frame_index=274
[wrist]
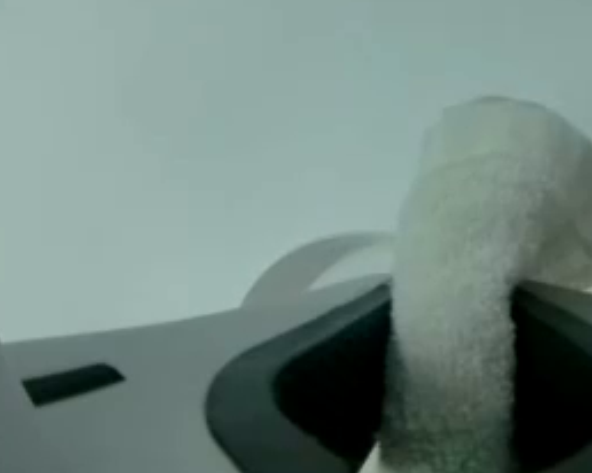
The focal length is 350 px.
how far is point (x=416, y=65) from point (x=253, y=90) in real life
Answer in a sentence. My estimate is 242 millimetres.
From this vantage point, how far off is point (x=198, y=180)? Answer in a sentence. Its depth is about 542 millimetres.
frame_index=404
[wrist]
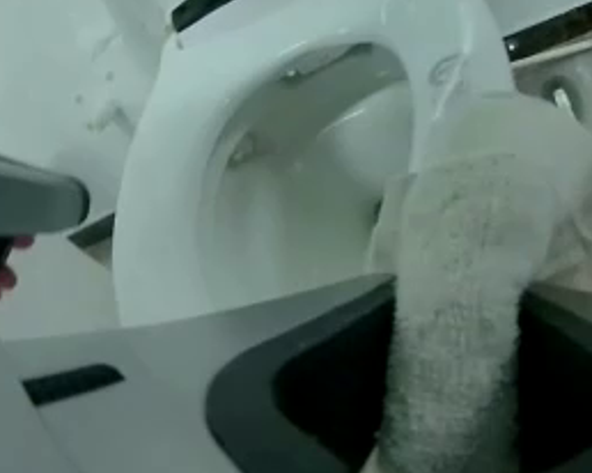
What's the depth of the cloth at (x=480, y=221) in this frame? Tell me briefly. 78 millimetres or so.
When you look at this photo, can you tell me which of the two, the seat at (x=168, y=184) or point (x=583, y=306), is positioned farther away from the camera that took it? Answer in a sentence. My answer is the seat at (x=168, y=184).
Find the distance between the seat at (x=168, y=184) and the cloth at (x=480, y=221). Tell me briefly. Estimated: 312 millimetres.
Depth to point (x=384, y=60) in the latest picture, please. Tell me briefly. Maybe 393 millimetres.
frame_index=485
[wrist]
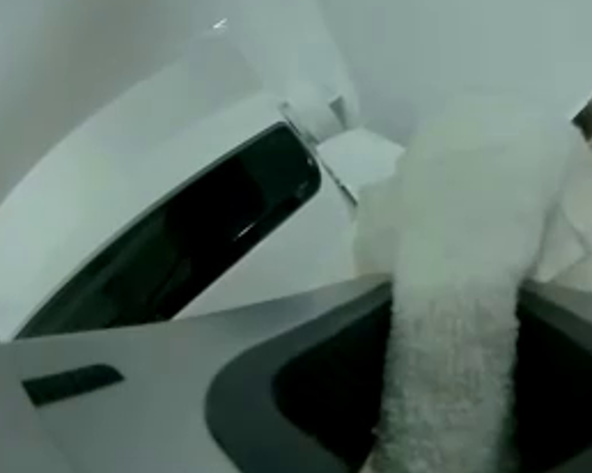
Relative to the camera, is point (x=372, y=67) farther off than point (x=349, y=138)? yes
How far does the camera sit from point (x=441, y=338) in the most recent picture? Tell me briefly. 86 millimetres, roughly.
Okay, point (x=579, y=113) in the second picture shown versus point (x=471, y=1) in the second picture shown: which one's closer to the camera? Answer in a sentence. Point (x=471, y=1) in the second picture shown is closer to the camera.
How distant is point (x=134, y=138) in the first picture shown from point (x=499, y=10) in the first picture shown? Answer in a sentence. My estimate is 597 millimetres.
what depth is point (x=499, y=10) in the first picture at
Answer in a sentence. Its depth is about 360 millimetres.
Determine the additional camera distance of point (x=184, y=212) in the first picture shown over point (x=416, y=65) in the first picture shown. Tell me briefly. 131 millimetres.
